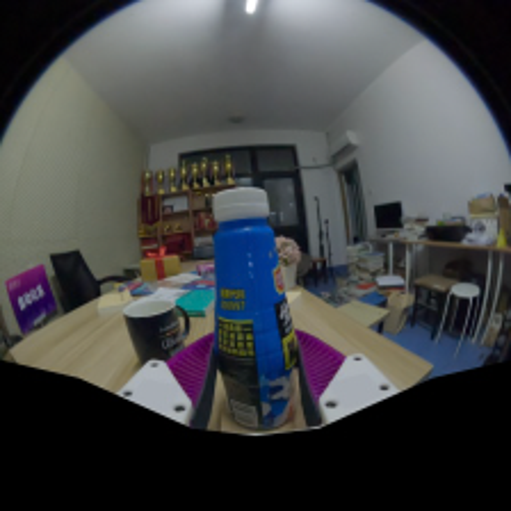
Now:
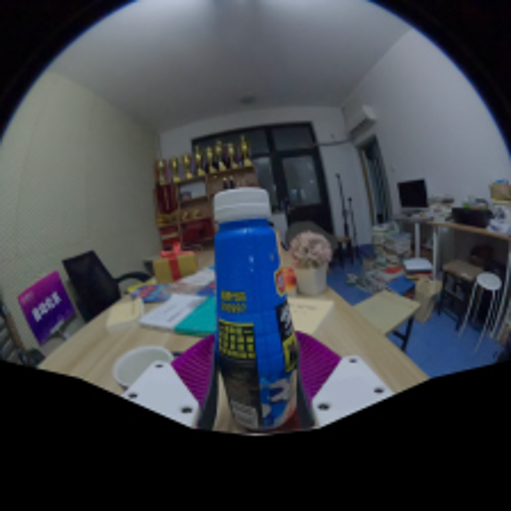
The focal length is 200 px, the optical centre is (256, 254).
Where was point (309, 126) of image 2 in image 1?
[292, 149]
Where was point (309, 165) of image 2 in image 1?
[289, 187]
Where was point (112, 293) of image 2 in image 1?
[94, 293]
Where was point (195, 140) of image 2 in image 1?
[182, 155]
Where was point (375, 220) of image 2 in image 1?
[350, 241]
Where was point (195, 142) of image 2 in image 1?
[182, 157]
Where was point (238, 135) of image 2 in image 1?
[223, 154]
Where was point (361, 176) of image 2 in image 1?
[339, 200]
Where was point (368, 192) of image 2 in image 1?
[345, 215]
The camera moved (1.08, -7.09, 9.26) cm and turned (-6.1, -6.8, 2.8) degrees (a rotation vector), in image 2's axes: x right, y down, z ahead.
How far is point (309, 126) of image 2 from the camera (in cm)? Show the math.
Same point in image 1: (292, 149)
Lens distortion: too large to triangulate
Estimated depth ≈ 329.3 cm
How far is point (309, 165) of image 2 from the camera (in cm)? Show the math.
Same point in image 1: (289, 187)
Lens distortion: too large to triangulate
Estimated depth ≈ 345.4 cm
